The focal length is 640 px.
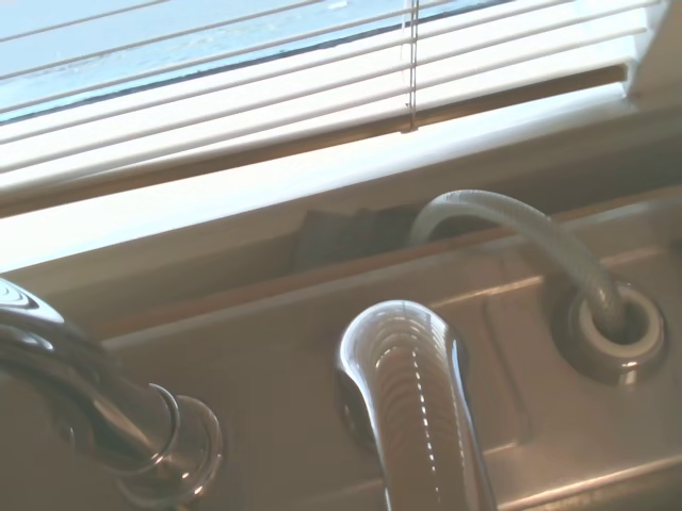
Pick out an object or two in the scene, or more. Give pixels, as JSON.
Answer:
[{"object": "handle", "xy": [418, 405]}]

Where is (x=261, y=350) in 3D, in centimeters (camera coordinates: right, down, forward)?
(-4.1, 4.3, 29.7)

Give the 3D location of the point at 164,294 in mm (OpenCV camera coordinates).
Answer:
(-140, 27, 483)

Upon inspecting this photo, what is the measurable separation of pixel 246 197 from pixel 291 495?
22.0cm

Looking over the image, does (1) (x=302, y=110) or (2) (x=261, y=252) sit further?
(2) (x=261, y=252)

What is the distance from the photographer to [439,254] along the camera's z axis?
31.3cm

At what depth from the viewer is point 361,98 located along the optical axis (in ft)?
1.273

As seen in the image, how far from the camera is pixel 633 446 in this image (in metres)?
0.271

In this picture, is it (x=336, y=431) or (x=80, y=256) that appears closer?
(x=336, y=431)

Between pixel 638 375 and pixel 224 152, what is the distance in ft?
0.863

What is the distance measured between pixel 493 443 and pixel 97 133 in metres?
0.274

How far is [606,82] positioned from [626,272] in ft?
0.584

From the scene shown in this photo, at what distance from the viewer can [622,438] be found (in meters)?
0.273

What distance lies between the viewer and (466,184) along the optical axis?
460 mm

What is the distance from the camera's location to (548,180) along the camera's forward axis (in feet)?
1.564

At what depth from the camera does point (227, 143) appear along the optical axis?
39.4cm

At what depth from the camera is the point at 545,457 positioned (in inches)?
10.68

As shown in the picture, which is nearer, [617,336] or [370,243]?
[617,336]
